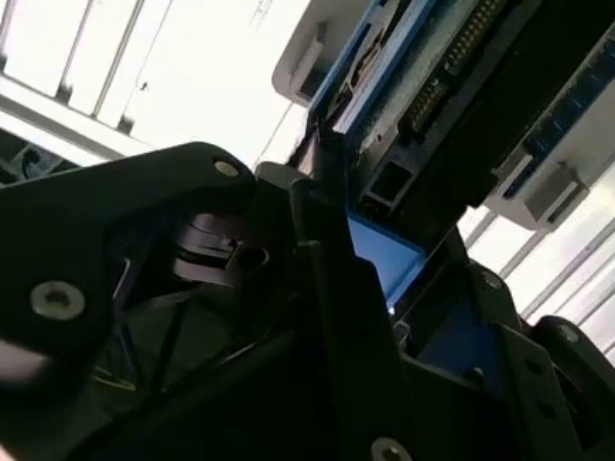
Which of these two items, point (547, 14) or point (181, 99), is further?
point (181, 99)

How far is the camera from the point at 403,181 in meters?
0.128

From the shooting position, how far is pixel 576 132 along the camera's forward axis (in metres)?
0.335

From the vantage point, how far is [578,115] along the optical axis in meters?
0.307

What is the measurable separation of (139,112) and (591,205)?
30.5 centimetres

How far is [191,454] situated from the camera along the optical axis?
6.6 cm

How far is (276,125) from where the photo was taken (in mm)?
353

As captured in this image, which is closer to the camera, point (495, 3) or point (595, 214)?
point (495, 3)

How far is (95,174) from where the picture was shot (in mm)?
95

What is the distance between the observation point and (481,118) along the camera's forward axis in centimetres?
11.8

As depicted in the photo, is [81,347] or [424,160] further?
[424,160]

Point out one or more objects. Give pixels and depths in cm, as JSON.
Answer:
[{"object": "disk", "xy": [496, 41], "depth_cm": 11.2}]

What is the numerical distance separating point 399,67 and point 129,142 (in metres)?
0.259

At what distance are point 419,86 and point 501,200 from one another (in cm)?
25.6

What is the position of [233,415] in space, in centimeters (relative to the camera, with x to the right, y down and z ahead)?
(-0.9, 2.3, 7.2)

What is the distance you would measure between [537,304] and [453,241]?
1.040 feet

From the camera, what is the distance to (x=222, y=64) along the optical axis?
0.334 m

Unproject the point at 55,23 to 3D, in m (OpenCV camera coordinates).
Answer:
(-0.145, -0.119, 0.326)
